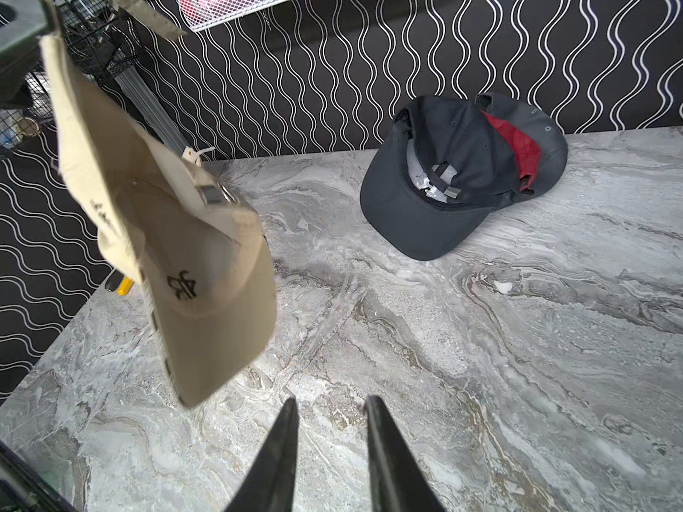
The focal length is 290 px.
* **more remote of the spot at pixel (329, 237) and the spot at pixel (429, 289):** the spot at pixel (329, 237)
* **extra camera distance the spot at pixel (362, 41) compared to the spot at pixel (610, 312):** 185 mm
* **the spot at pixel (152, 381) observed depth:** 459 mm
